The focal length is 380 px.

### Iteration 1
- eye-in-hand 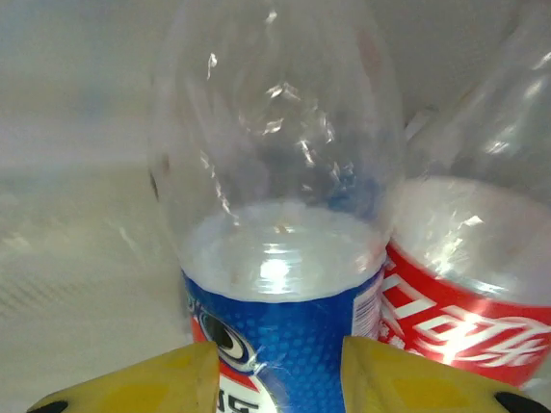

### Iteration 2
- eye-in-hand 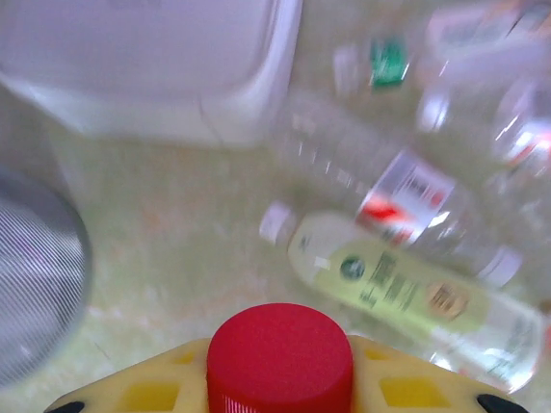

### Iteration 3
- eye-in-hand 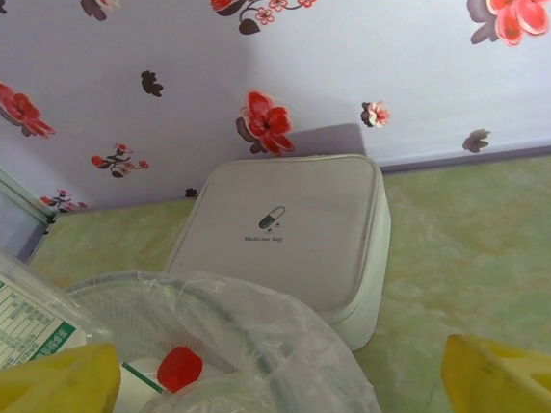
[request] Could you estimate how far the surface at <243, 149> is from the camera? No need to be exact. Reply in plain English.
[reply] The surface at <243, 149> lies at roughly 608 millimetres from the camera.
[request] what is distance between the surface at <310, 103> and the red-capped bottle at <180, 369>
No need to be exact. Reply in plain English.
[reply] The direct distance between the surface at <310, 103> and the red-capped bottle at <180, 369> works out to 380 millimetres.
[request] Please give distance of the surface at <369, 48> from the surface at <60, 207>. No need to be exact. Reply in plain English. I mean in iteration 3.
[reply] The Euclidean distance from the surface at <369, 48> to the surface at <60, 207> measures 748 millimetres.
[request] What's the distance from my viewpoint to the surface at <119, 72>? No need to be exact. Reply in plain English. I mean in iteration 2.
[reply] Looking through the camera, the surface at <119, 72> is about 305 millimetres away.
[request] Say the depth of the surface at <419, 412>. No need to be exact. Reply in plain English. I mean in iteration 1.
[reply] The distance from the camera to the surface at <419, 412> is 61 millimetres.
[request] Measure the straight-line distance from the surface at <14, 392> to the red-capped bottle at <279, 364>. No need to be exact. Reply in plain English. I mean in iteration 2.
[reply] The vector from the surface at <14, 392> to the red-capped bottle at <279, 364> has a length of 399 millimetres.
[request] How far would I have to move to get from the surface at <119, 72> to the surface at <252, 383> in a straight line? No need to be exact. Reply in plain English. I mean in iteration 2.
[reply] Going straight from the surface at <119, 72> to the surface at <252, 383> covers 302 millimetres.
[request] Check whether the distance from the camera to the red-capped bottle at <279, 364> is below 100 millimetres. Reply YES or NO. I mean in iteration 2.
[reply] YES.
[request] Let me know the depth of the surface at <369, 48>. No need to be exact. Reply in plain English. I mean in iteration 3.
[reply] The distance from the camera to the surface at <369, 48> is 445 millimetres.
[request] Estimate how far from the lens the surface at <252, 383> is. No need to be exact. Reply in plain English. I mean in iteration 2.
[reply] Measured from the camera, the surface at <252, 383> is 69 millimetres away.
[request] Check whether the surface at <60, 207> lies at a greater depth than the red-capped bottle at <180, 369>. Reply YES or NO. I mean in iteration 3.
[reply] YES.
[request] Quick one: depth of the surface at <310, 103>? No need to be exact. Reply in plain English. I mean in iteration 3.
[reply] The distance from the camera to the surface at <310, 103> is 519 millimetres.
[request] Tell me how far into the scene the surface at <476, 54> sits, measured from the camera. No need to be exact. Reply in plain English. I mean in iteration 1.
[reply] From the lens, the surface at <476, 54> is about 245 millimetres away.
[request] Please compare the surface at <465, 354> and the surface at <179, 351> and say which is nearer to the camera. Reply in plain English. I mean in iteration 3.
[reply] Between the surface at <465, 354> and the surface at <179, 351>, the lens is nearest to the surface at <465, 354>.
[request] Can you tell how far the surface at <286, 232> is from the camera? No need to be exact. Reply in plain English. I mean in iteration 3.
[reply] The depth at the surface at <286, 232> is 445 millimetres.
